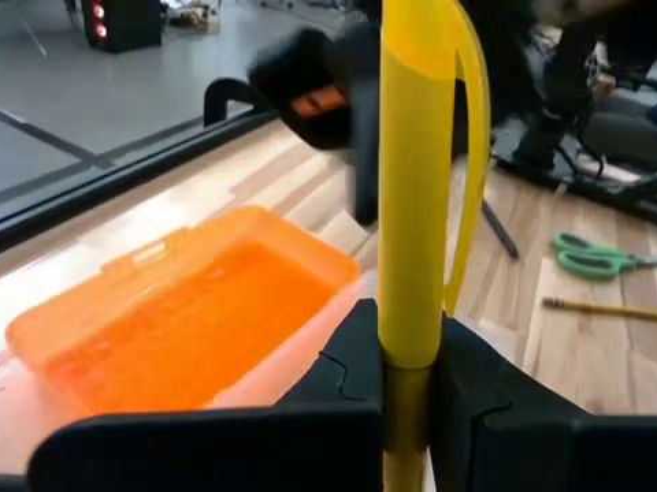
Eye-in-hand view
Straight-line distance, pixel (189, 23) to the yellow pen @ (411, 179)?

4935 millimetres

Straight-line distance, pixel (71, 406) to pixel (3, 260)?

158 millimetres

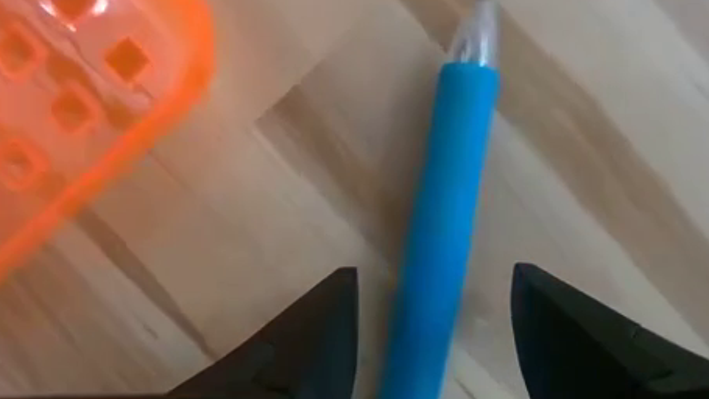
Straight-line distance, the blue pen @ (446, 198) to pixel (390, 268)?

23 millimetres

Straight-line distance, pixel (491, 376) to pixel (175, 19)?

108 millimetres

